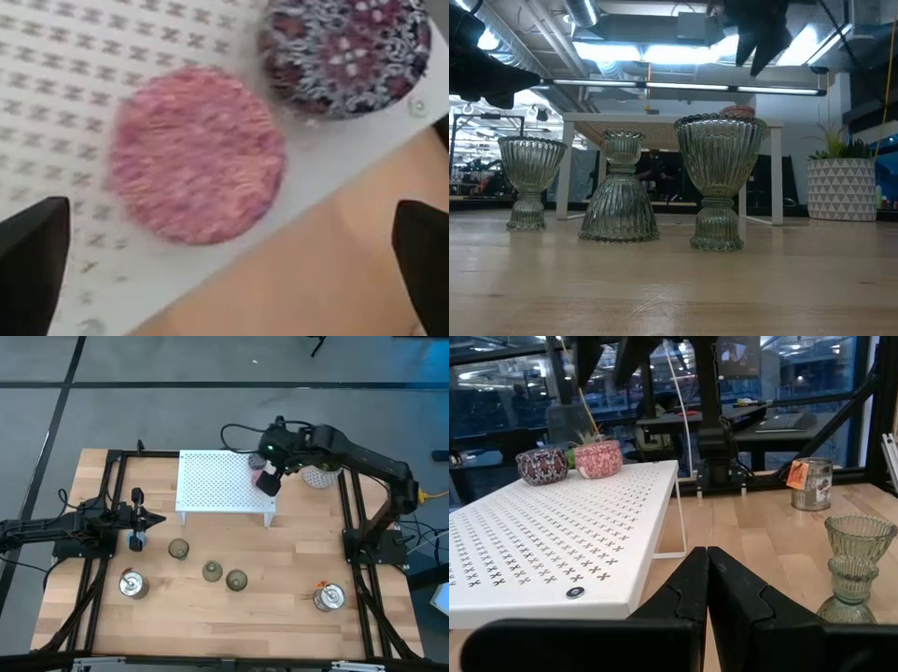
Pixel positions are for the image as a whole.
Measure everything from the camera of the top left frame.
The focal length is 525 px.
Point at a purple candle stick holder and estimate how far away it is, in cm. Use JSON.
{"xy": [348, 33], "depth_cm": 18.8}
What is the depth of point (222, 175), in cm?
17.8
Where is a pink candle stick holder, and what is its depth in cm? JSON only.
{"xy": [197, 155], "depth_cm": 17.8}
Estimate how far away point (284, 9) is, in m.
0.19
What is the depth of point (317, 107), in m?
0.20
